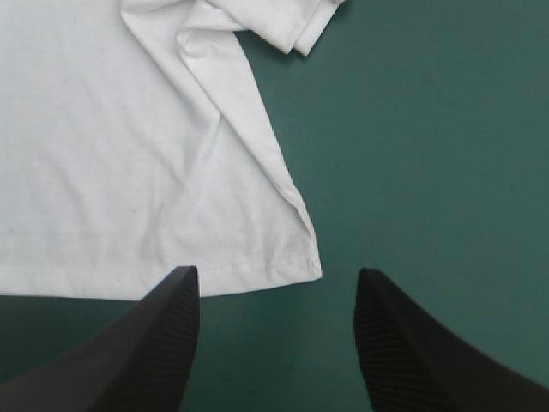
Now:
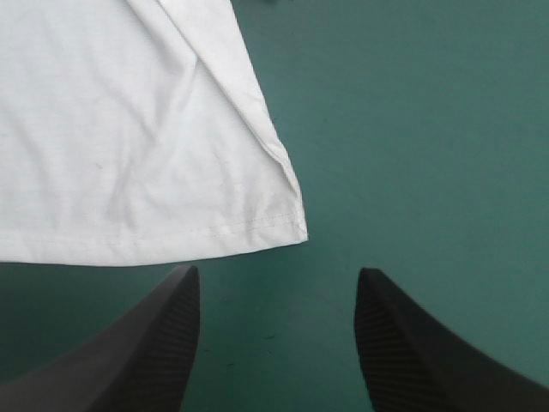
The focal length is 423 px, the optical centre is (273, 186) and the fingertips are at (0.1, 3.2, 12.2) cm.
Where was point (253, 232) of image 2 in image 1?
[272, 270]
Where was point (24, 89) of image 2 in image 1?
[68, 143]
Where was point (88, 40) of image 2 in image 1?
[125, 100]
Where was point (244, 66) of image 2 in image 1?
[262, 121]
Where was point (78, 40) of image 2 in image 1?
[116, 100]
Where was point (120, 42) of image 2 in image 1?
[153, 101]
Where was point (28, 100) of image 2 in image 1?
[71, 152]
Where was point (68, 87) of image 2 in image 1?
[106, 141]
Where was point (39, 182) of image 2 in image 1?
[79, 224]
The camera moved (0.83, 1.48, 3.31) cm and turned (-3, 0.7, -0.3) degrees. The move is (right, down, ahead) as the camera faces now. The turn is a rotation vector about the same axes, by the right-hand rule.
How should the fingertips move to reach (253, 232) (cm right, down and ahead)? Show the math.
Same point in image 1: (272, 270)
Lens distortion: small
Corrected for the turn = (272, 270) rotated by (3, -0.7, 0.3) degrees = (266, 247)
Shift in y = 247 - 232 = 15 px
Pixels from centre = 247 - 186 = 61 px
Depth = (focal length * move down - pixels from centre * move ahead) / shift = (423 * 1.48 - 61 * 3.31) / 15 = (626.04 - 201.91) / 15 = 424.13 / 15 = 28.3 cm
Right of the camera = (x - centre x) * depth / focal length = (253 - 273) * 28.3 / 423 = -1.3 cm
Down from the camera = (y - centre y) * depth / focal length = (232 - 186) * 28.3 / 423 = 3.1 cm
From the fingertips = (right, down, depth) - fingertips = (-1.3, 3.1, 28.3) - (0.1, 3.2, 12.2) = (-1.4, -0.1, 16.1) cm
Between the fingers? no
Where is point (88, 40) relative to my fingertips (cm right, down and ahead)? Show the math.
Same point in image 1: (125, 100)
Lens distortion: small
Corrected for the turn = (125, 100) rotated by (3, -0.7, 0.3) degrees = (118, 75)
Shift in y = 75 - 40 = 35 px
Pixels from centre = 75 - 186 = -111 px
Depth = (focal length * move down - pixels from centre * move ahead) / shift = (423 * 1.48 - (-111) * 3.31) / 35 = (626.04 - (-367.41)) / 35 = 993.45 / 35 = 28.4 cm
Right of the camera ~ -12.3 cm
Down from the camera ~ -9.7 cm
From the fingertips = (right, down, depth) - fingertips = (-12.3, -9.7, 28.4) - (0.1, 3.2, 12.2) = (-12.4, -12.9, 16.2) cm
Between the fingers? no
